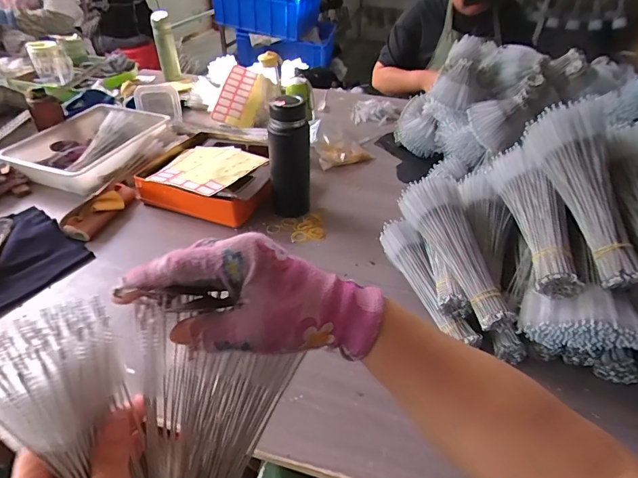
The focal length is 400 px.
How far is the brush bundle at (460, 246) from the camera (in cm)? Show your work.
Endpoints: (421, 180), (487, 330)
Actual size ≈ 25.0 cm
Size in the image = √((487 − 421)² + (330 − 180)²) = 164 px
Depth = focal length × actual size ÷ size in the image = 400 × 25.0 ÷ 164 = 61.0 cm
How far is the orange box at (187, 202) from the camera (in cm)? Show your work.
Endpoints: (142, 170), (268, 196)
Actual size ≈ 29.2 cm
Size in the image = √((268 − 142)² + (196 − 170)²) = 129 px
Depth = focal length × actual size ÷ size in the image = 400 × 29.2 ÷ 129 = 90.5 cm
